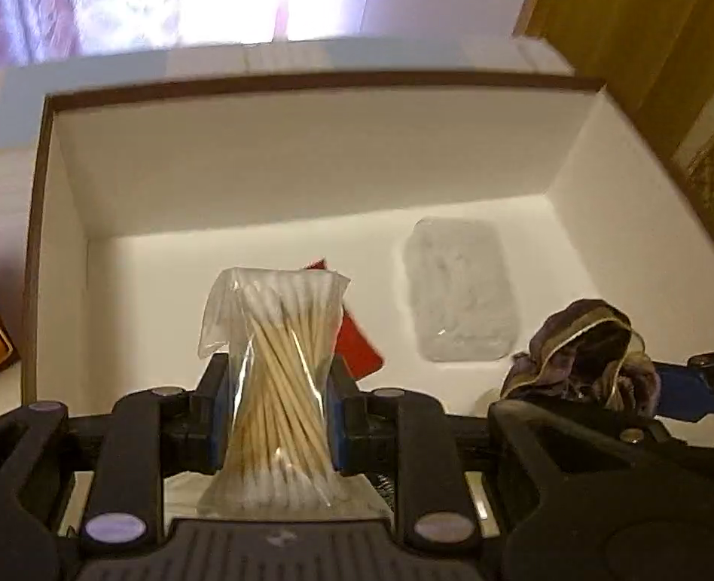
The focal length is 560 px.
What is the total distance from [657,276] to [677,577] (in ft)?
0.996

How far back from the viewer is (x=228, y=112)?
26.6 centimetres

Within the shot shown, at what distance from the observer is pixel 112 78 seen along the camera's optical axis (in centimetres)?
41.8

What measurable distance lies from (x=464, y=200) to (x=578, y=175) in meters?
0.086

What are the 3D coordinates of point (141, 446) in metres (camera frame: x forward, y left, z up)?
(0.080, 0.032, -0.025)

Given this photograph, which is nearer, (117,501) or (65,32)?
(117,501)

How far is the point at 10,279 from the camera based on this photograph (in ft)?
0.987

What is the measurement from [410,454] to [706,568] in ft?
0.156

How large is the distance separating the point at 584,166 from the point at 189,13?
1.256m

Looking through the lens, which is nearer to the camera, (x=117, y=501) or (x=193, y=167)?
(x=117, y=501)

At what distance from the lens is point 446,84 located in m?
0.295

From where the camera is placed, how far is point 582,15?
560 mm

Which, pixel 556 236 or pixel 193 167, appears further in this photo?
pixel 556 236

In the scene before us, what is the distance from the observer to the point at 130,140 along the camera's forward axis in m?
0.261

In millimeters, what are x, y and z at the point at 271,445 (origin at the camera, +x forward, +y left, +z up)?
(124, 19, -36)

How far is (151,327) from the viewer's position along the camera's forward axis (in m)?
0.310

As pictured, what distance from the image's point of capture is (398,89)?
0.938ft
